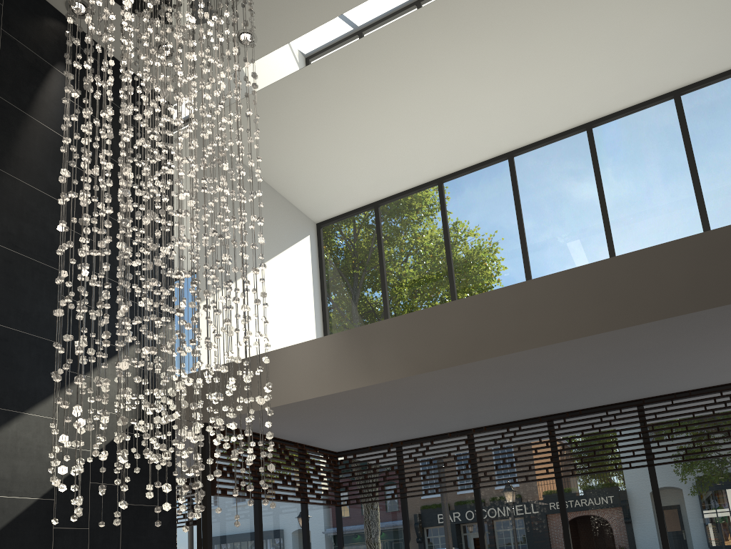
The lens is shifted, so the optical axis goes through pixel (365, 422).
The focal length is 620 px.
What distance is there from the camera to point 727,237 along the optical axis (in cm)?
377

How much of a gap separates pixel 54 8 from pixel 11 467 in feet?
12.2

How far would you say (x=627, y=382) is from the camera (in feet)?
17.4

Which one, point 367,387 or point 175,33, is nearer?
point 175,33

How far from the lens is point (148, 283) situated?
3348 mm

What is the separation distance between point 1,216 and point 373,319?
14.1 ft

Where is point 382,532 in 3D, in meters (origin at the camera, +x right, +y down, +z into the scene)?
(0.19, 1.26, 7.09)

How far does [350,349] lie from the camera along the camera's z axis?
4.93 metres

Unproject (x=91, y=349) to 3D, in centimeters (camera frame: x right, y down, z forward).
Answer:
(-149, -40, 335)

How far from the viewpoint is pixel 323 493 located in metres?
7.12

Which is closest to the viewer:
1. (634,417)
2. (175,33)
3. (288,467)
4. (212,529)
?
(175,33)

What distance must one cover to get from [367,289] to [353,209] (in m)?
1.14

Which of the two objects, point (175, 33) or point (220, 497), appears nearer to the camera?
point (175, 33)

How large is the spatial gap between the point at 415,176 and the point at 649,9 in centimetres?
286

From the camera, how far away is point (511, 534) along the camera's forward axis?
6393 mm

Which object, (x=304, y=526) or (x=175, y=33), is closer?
(x=175, y=33)

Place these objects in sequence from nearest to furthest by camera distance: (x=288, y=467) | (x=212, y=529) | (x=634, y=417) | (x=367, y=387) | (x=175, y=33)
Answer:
1. (x=175, y=33)
2. (x=367, y=387)
3. (x=212, y=529)
4. (x=634, y=417)
5. (x=288, y=467)

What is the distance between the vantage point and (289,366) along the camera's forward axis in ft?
17.0

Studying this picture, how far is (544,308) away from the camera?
4.24 meters

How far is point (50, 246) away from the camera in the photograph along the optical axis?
14.7ft

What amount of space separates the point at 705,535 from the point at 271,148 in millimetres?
5853

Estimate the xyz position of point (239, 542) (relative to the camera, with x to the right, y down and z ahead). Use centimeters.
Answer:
(-118, 111, 574)

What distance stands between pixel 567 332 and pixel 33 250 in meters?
3.75
